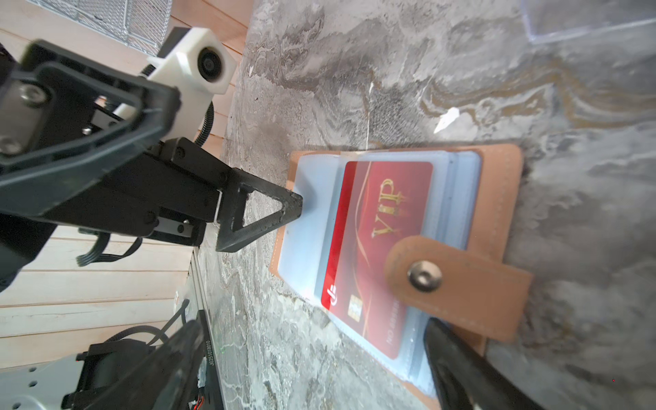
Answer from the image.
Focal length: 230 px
Q1. From the red card seen at column 384, row 231, is the gripper toward the right or left edge of the image?
A. right
B. left
A1. B

Q2. Which horizontal direction does the card holder seen at column 496, row 198 take toward the red card seen at column 384, row 231 in this image, right or left?
A. right
B. left
A2. B

